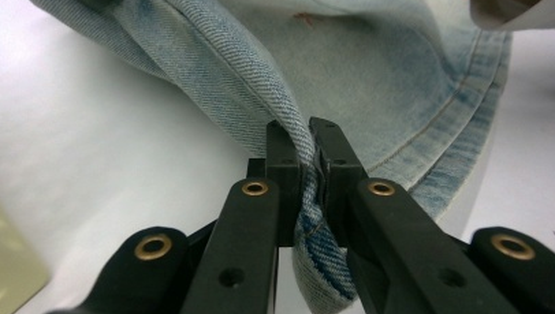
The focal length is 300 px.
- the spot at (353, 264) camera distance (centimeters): 8
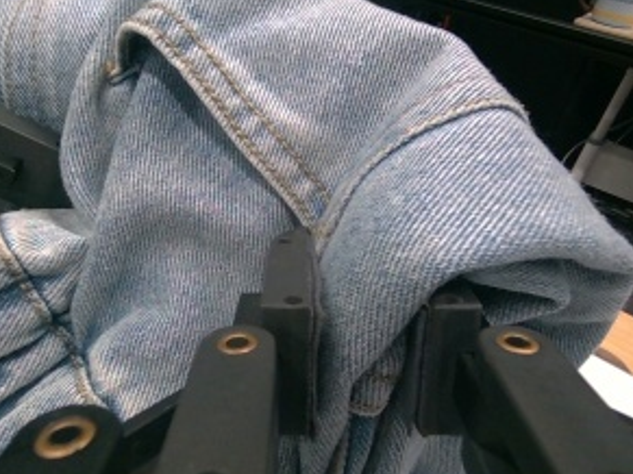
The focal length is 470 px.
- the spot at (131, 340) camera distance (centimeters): 10
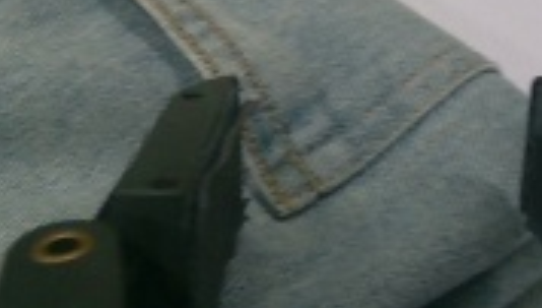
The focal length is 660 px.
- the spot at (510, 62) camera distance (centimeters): 19
